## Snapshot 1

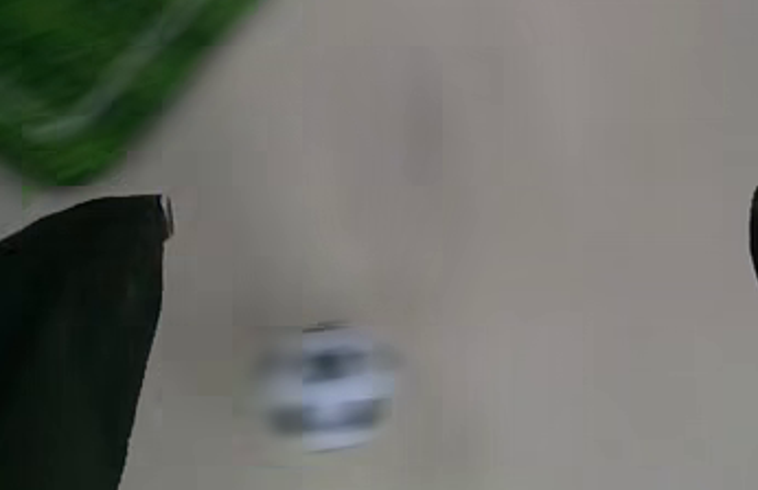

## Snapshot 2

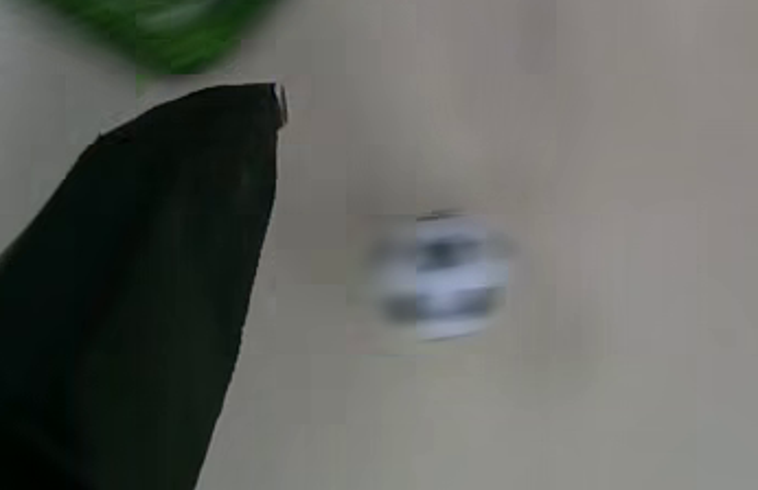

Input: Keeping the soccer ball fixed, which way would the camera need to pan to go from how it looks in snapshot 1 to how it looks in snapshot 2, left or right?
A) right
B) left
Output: B
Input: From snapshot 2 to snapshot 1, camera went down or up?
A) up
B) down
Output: A
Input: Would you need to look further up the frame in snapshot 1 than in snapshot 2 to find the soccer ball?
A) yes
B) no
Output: B
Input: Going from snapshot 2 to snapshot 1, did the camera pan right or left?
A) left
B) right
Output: B
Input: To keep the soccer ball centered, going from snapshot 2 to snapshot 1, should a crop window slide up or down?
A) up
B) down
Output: B
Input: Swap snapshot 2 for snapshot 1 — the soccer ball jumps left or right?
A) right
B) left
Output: B
